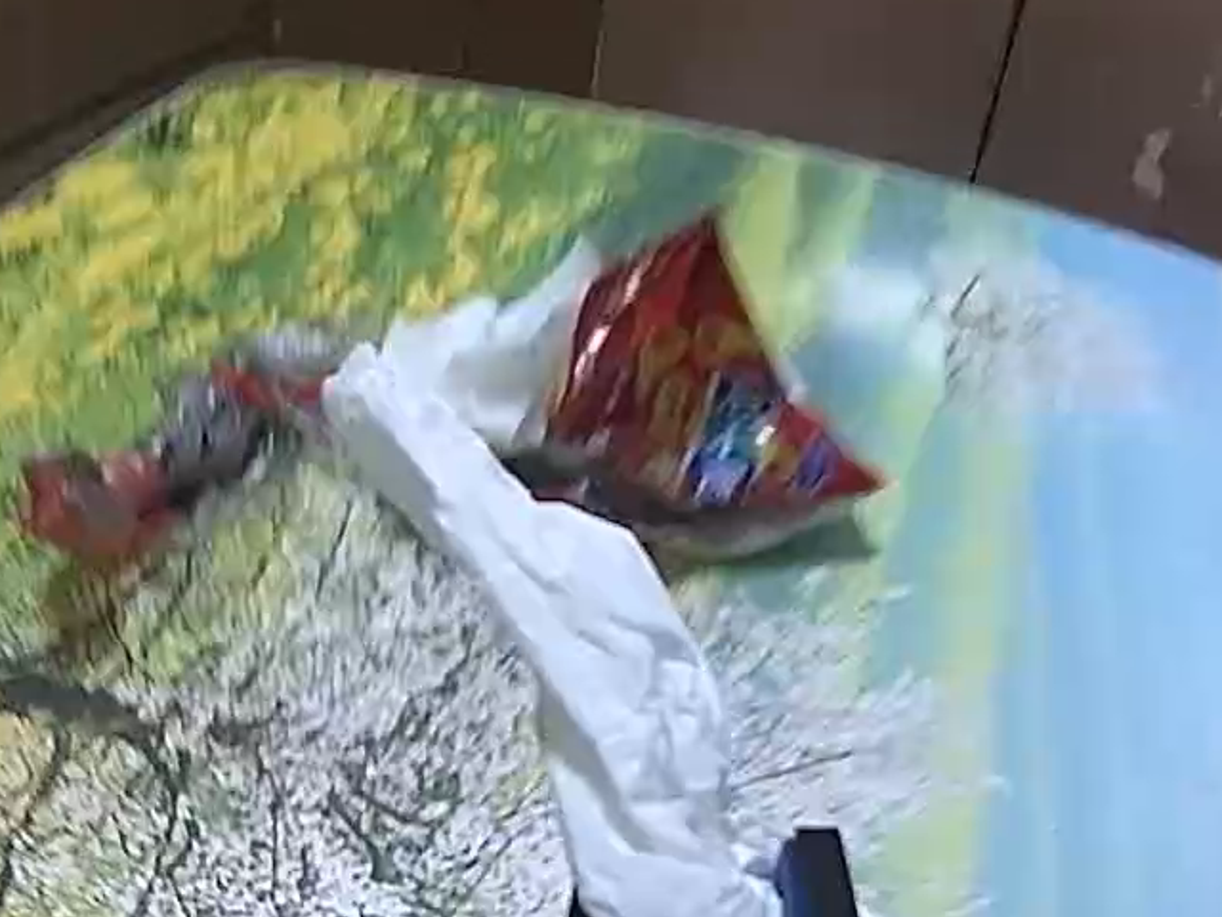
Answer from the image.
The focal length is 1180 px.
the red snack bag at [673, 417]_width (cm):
5.6
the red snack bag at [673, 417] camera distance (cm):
28.2
